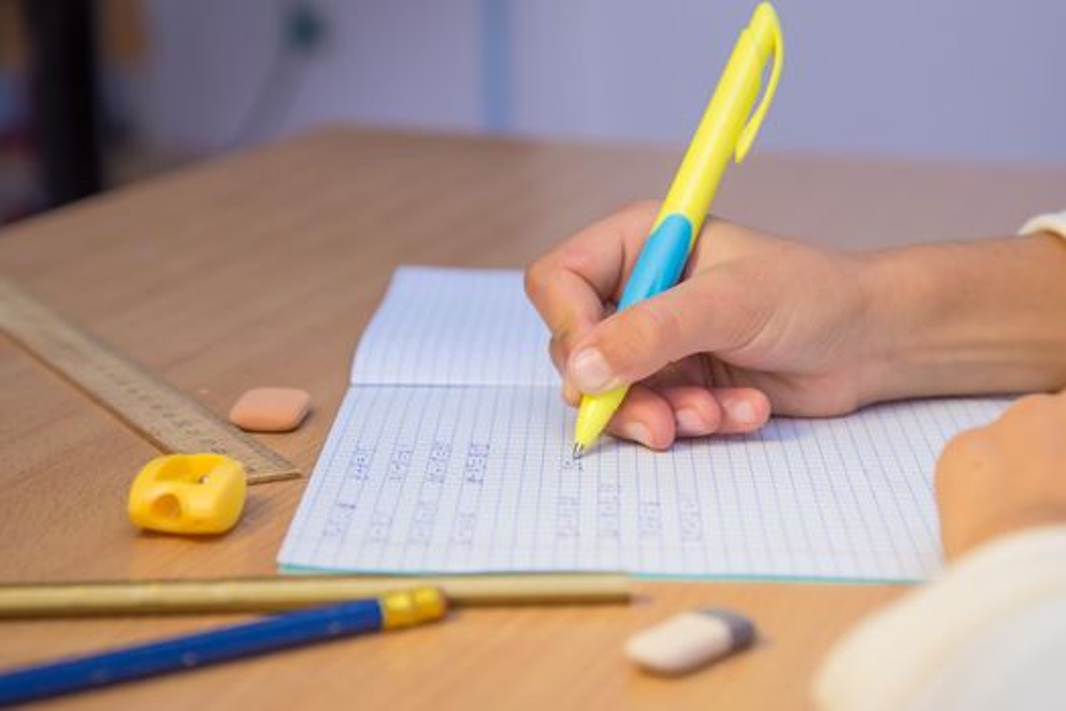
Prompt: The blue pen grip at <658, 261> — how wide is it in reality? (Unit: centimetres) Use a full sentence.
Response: The width across the blue pen grip at <658, 261> works out to 1.3cm.

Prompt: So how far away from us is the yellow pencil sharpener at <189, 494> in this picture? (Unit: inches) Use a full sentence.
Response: The yellow pencil sharpener at <189, 494> lies at roughly 21.5in from the camera.

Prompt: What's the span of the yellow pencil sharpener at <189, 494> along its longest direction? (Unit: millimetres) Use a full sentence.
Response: At full length, the yellow pencil sharpener at <189, 494> measures close to 28mm.

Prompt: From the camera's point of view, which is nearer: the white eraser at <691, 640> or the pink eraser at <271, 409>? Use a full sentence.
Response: The white eraser at <691, 640> and the pink eraser at <271, 409> differ in depth, and the closer of them is the white eraser.

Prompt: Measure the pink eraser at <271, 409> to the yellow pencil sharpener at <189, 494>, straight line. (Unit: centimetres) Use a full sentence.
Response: The distance of the pink eraser at <271, 409> from the yellow pencil sharpener at <189, 494> is about 8.3cm.

